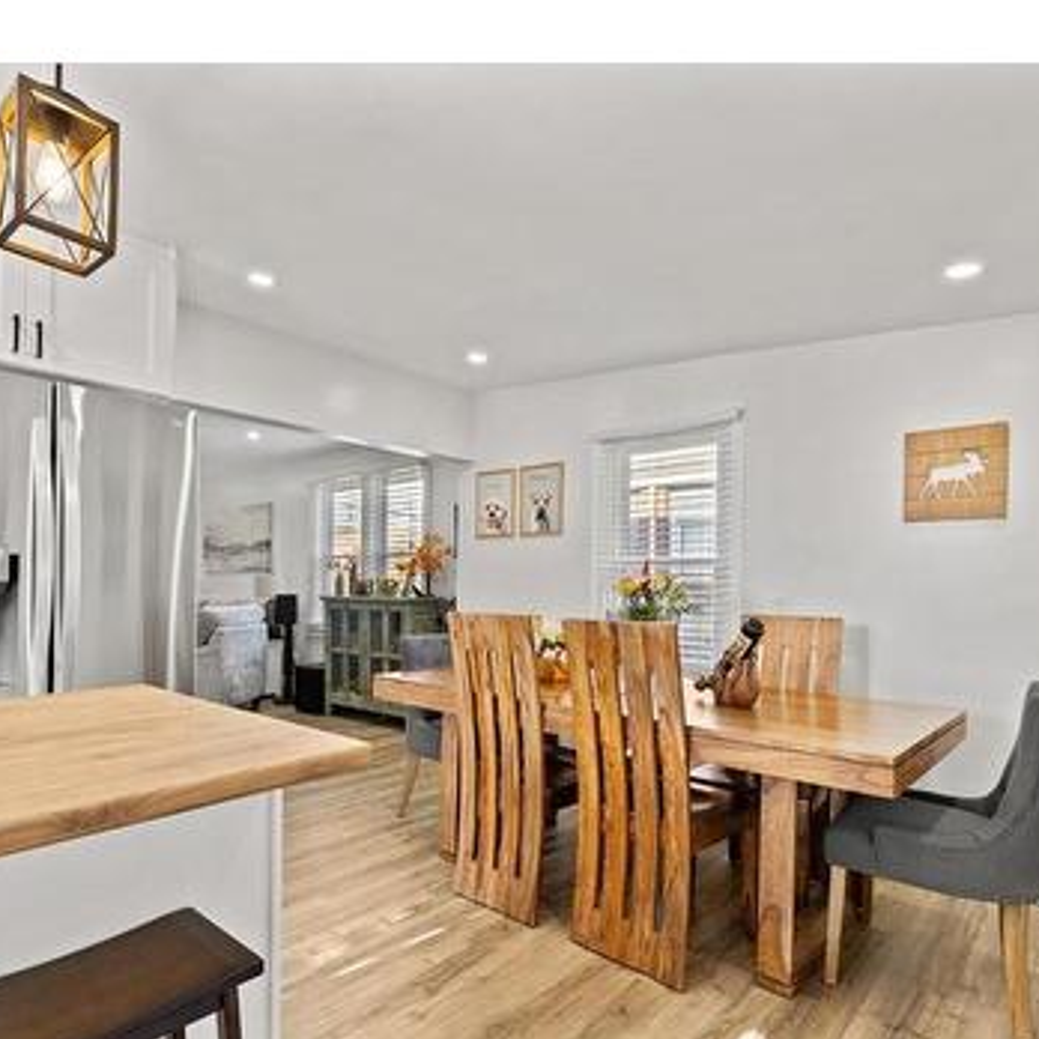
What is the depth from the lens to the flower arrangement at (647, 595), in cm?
322.7
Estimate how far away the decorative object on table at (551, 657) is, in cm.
318.6
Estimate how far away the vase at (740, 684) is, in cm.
251.2
